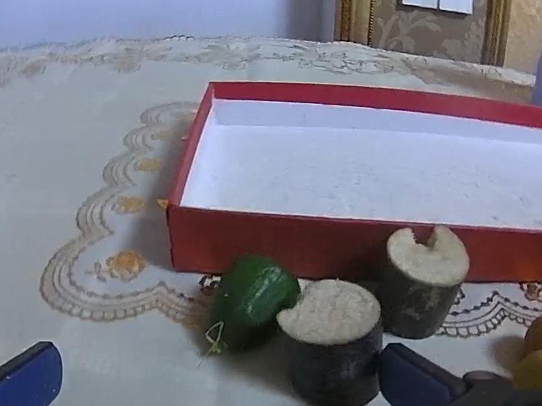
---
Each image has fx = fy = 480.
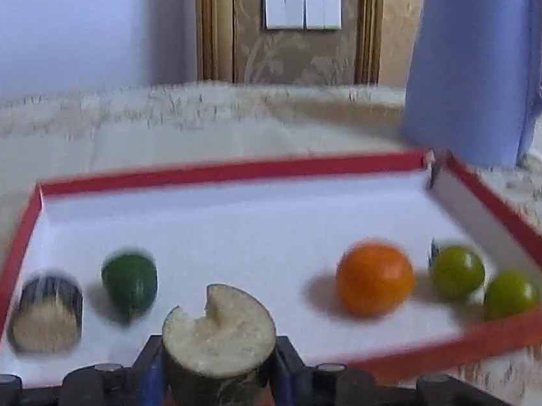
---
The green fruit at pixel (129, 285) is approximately 2.9 centimeters in width.
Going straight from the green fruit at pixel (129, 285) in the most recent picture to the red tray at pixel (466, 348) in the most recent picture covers 17.0 centimeters.
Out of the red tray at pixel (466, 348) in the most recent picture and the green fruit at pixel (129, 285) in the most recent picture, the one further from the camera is the green fruit.
